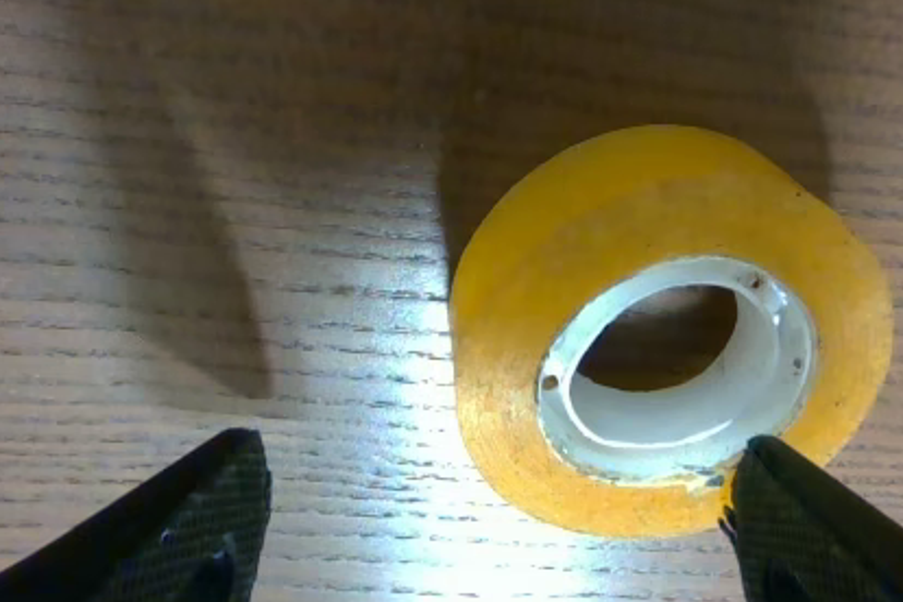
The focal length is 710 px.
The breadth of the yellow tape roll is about 0.053 m.
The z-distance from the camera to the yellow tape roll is 0.083 m.
